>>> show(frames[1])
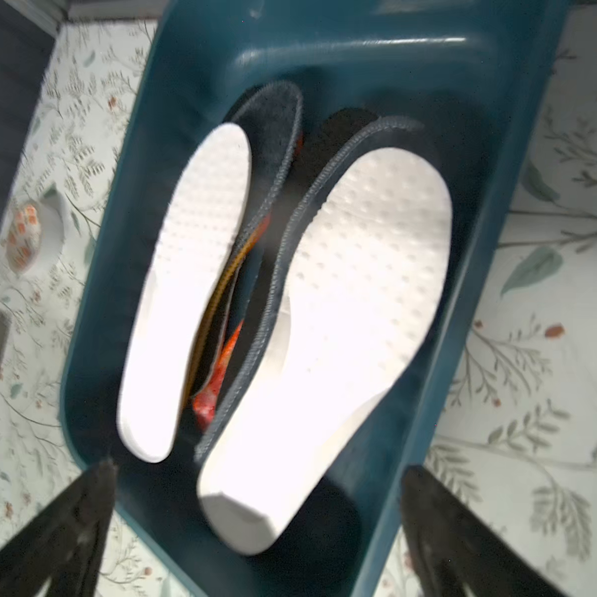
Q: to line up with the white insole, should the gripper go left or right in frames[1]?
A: left
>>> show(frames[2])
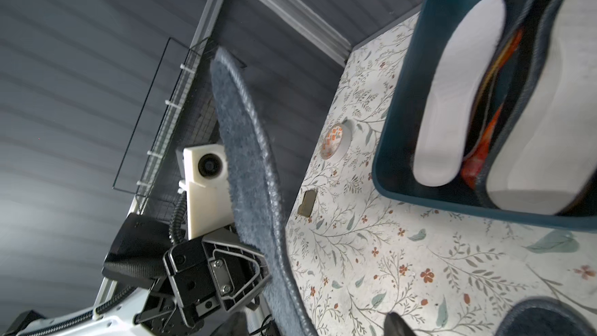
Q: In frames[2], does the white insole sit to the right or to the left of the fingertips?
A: right
